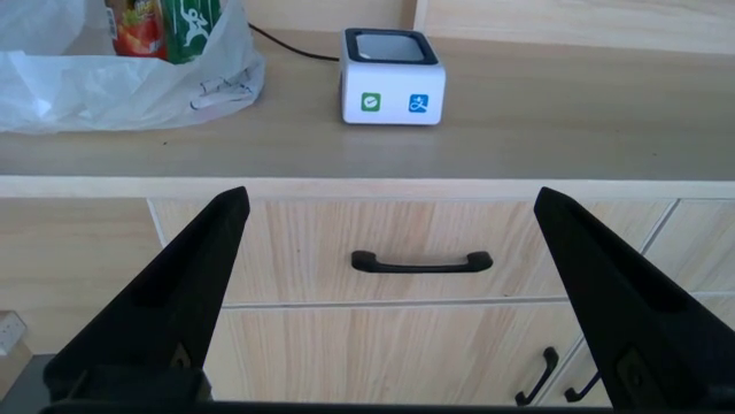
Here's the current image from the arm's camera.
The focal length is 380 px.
<question>Which of these two is further from the camera: pixel (x=595, y=85), pixel (x=9, y=36)? Format: JSON</question>
<answer>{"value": "pixel (x=595, y=85)"}</answer>
<question>Which of these two is further from the camera: pixel (x=213, y=165), pixel (x=366, y=312)? Format: JSON</question>
<answer>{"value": "pixel (x=366, y=312)"}</answer>
<question>Which of these two is further from the camera: pixel (x=717, y=266), pixel (x=22, y=66)? Format: JSON</question>
<answer>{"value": "pixel (x=717, y=266)"}</answer>
<question>Estimate the real-world distance between pixel (x=213, y=165) and pixel (x=9, y=36). I need it in cm. Format: JSON</question>
<answer>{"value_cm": 25.8}</answer>
<question>Pixel (x=610, y=338) — depth? I need it in cm. Format: JSON</question>
<answer>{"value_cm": 8.8}</answer>
<question>How much is the distance from pixel (x=22, y=66) to pixel (x=366, y=312)? I need it in cm. Format: JSON</question>
<answer>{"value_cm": 32.5}</answer>
<question>Give me the direct distance from pixel (x=595, y=85) to pixel (x=610, y=338). I need it in cm. Format: JSON</question>
<answer>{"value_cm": 54.4}</answer>
